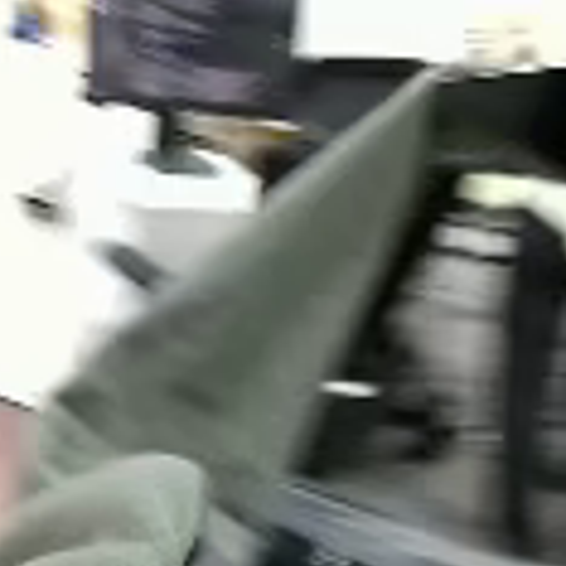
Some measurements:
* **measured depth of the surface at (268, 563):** 1.03 m.
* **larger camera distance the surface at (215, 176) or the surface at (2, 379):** The surface at (215, 176).
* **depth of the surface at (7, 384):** 1.54 m.
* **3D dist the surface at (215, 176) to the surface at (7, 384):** 1.28 m.
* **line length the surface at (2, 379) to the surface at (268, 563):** 0.65 m.
